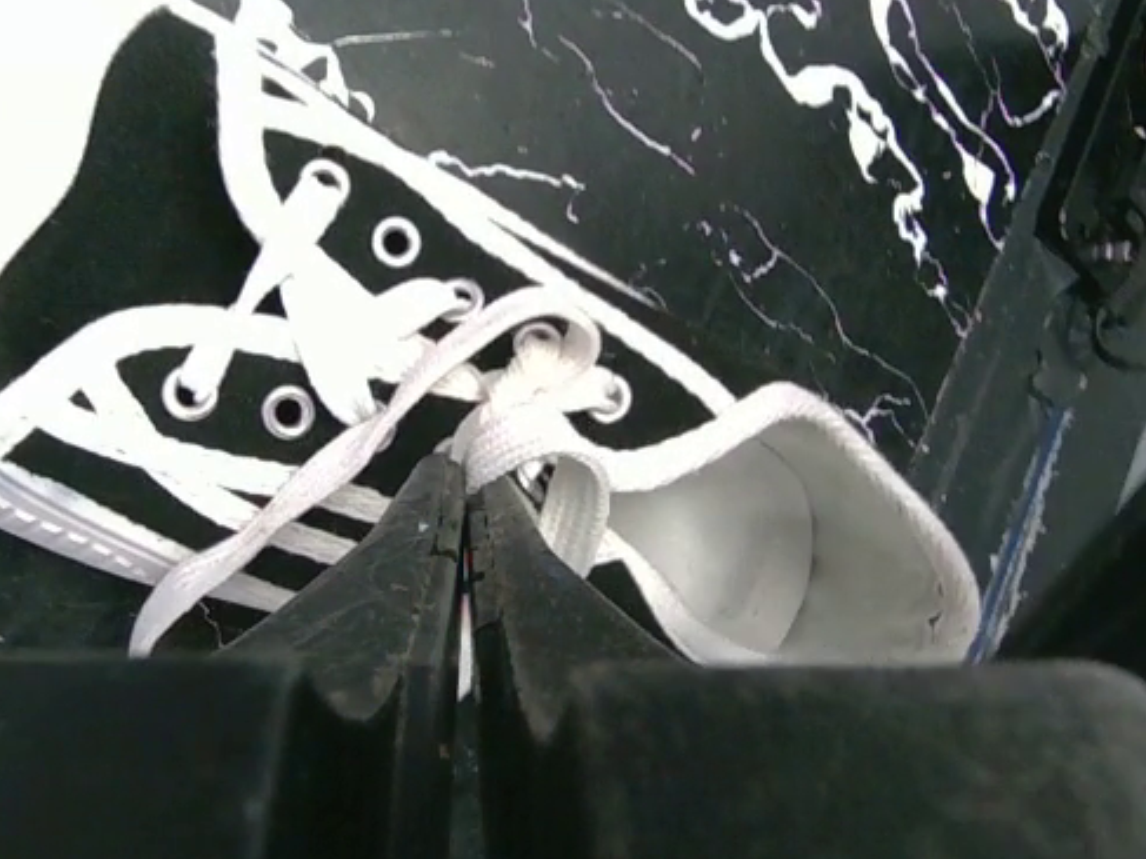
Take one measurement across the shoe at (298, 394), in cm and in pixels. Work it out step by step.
Real size ≈ 8.9 cm
Edge pixels: (155, 590), (457, 179)
Size in pixels = √((457 - 155)² + (590 - 179)²) = 510 px
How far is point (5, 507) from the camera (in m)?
0.16
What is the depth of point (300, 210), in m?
0.16
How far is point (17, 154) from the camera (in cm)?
15.1
